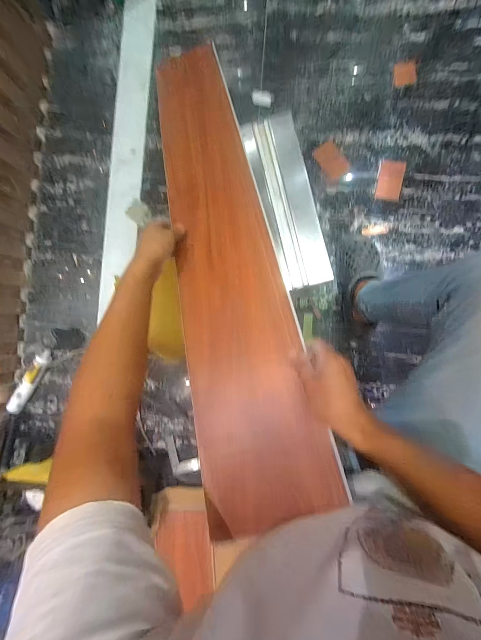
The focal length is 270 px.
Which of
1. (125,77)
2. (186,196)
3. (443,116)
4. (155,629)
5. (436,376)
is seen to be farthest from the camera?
(125,77)

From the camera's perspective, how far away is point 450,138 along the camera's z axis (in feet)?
2.56

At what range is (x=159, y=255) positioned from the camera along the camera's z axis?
42.5 cm

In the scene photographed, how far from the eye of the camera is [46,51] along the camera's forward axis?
900mm

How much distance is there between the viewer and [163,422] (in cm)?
86.1

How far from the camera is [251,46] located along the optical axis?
84.6 centimetres

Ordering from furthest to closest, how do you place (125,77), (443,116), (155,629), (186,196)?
(125,77) → (443,116) → (186,196) → (155,629)

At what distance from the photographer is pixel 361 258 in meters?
0.75

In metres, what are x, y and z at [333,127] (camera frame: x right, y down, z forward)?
(0.285, -0.590, 0.826)

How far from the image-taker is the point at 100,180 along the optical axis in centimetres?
89.9

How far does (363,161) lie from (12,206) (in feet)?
3.63

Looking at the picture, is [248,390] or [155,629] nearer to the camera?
[155,629]

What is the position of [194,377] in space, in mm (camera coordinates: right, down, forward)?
(-70, 88, 412)

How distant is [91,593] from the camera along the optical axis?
0.583 ft

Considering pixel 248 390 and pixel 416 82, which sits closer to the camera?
pixel 248 390

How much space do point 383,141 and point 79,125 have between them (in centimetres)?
97.7

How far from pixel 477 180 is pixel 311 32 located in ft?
2.21

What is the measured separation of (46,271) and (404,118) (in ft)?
4.01

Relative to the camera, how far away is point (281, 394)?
1.268 ft

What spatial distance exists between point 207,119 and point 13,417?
1.02 metres

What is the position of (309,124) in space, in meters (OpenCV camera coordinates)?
(0.214, -0.605, 0.834)

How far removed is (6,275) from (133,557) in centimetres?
98.7
